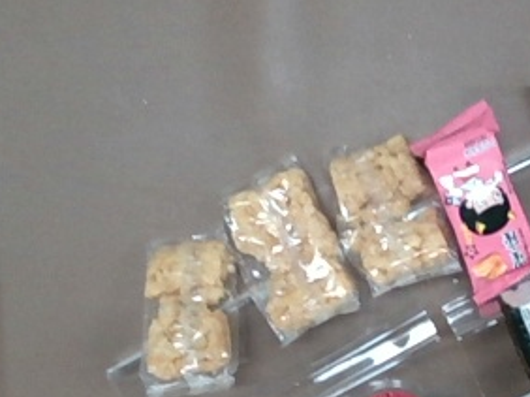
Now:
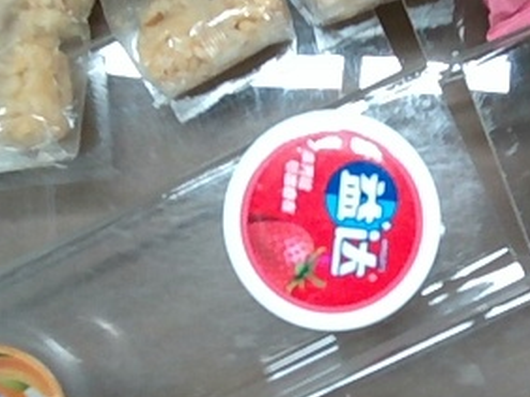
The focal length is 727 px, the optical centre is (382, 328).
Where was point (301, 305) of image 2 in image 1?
out of view
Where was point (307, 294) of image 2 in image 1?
out of view
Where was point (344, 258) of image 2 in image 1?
out of view
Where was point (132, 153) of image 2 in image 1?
[260, 353]
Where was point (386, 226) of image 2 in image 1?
out of view
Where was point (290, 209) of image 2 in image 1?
out of view
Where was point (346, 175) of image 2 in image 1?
out of view
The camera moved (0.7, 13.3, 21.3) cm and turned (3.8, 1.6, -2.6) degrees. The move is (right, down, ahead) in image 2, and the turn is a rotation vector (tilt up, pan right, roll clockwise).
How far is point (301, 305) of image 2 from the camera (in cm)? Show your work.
Same point in image 1: out of view, so can't triangulate
Depth ≈ 18.3 cm
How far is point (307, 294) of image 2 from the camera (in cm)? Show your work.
Same point in image 1: out of view, so can't triangulate
Depth ≈ 18.3 cm
